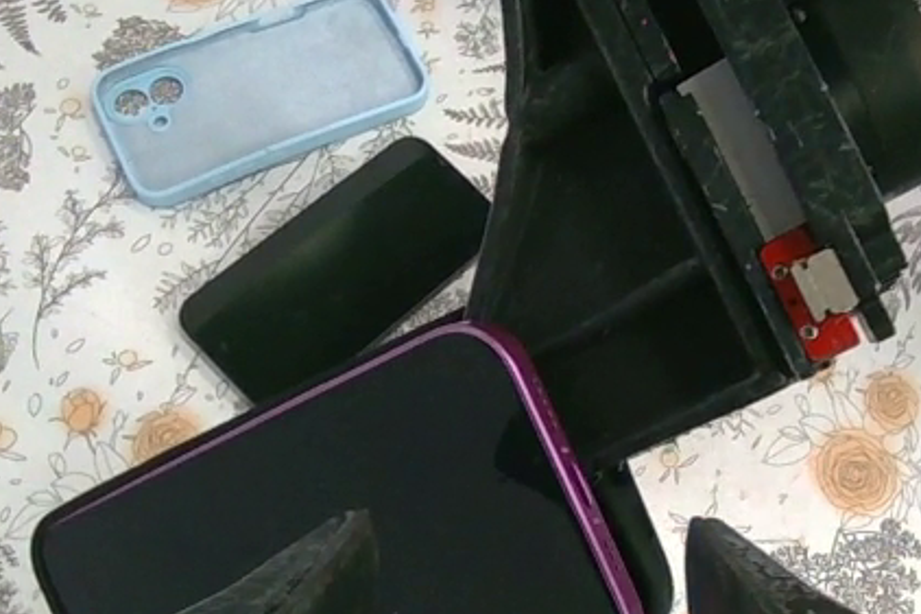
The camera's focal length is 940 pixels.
Taking the light blue case near column 260, row 95 as reference, the phone near column 452, row 521 appears on the right side in the photo.
Vertical direction in the photo, the light blue case near column 260, row 95 to the phone near column 452, row 521: down.
Against the light blue case near column 260, row 95, in depth from the camera, the phone near column 452, row 521 is closer.
